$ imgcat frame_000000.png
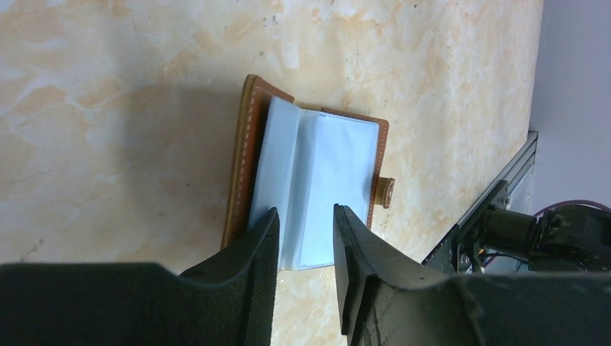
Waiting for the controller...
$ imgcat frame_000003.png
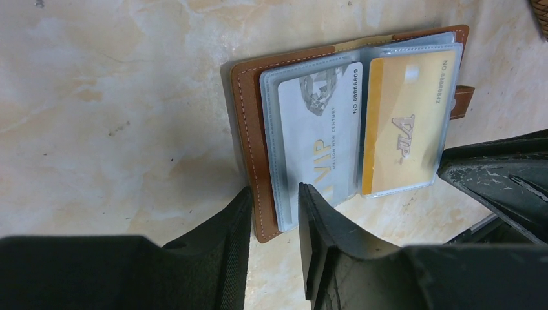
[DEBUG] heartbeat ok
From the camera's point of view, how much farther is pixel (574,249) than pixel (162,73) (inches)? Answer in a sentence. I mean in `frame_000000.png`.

It's 9.1 in farther away.

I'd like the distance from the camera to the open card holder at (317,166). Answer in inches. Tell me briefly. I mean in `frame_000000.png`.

Roughly 7.2 in from the viewpoint.

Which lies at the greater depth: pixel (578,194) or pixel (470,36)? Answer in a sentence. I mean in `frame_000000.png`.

The more distant is pixel (578,194).

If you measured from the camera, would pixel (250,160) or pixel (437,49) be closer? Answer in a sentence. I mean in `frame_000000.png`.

I'd say pixel (250,160).

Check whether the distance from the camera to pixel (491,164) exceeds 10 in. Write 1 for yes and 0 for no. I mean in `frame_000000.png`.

1

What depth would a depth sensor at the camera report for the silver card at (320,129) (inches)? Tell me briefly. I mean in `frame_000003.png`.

Close to 5.8 in.

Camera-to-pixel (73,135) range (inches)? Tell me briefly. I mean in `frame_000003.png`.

Maybe 4.0 in.

